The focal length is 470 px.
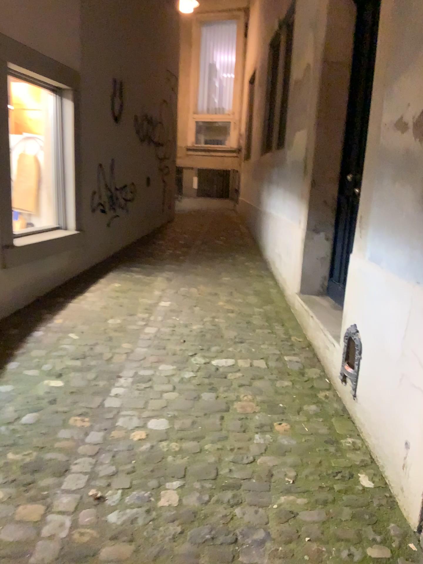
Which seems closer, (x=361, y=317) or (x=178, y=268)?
(x=361, y=317)

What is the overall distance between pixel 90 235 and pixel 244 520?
10.8ft

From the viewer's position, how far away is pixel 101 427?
2.07 m

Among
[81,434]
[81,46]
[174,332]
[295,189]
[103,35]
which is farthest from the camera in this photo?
[103,35]

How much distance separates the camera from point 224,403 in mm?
2289

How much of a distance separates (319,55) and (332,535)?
9.37 ft

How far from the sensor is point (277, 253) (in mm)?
4270

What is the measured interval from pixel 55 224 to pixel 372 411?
3150mm

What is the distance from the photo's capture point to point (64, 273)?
3936 mm

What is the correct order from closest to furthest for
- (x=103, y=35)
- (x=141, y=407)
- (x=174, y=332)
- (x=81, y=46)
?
(x=141, y=407) < (x=174, y=332) < (x=81, y=46) < (x=103, y=35)

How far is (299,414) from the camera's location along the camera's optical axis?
7.27 feet

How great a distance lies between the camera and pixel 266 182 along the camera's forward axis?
4992 millimetres

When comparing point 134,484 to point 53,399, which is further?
point 53,399

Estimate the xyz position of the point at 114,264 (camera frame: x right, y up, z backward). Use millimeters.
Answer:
(-946, 112, -4625)

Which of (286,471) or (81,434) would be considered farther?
(81,434)

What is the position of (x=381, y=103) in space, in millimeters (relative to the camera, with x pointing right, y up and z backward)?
(723, 731, -1992)

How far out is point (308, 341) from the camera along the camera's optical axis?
9.88 feet

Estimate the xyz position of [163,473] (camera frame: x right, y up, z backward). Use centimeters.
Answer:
(-18, -76, -180)

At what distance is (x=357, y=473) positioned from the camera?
1821mm

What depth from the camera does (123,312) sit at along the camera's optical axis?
3.36 meters

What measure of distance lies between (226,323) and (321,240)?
2.96 ft

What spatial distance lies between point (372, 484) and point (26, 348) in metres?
1.97

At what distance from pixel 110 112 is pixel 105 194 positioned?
81 centimetres
